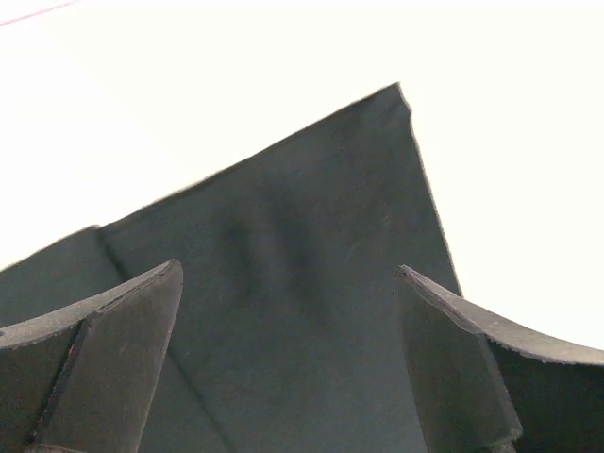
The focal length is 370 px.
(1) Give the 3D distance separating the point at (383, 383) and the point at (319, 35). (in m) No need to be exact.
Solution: Approx. 0.28 m
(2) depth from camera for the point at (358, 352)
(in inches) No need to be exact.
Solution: Approx. 12 in
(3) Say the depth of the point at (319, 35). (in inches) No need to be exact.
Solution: Approx. 10 in
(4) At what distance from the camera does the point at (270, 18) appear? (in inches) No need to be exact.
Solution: Approx. 9 in
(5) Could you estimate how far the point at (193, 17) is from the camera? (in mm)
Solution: Approx. 227 mm
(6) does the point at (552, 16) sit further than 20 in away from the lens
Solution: No
